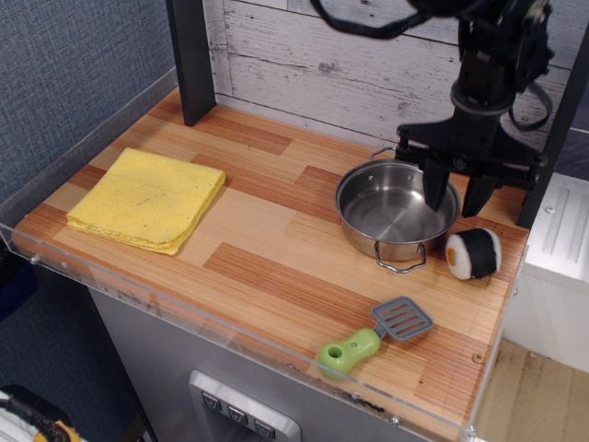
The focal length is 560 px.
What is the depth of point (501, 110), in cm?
35.1
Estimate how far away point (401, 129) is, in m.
0.41
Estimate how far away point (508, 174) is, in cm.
40.2
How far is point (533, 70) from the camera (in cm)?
33.9
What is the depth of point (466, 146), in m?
0.39
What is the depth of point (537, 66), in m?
0.34
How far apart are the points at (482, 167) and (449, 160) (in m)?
0.02
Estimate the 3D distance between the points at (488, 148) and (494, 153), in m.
0.01
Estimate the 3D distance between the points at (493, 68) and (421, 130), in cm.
8.5
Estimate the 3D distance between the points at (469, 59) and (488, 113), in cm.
3.6
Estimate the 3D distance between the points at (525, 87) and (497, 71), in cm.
2.9
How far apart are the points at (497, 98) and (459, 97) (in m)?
0.02
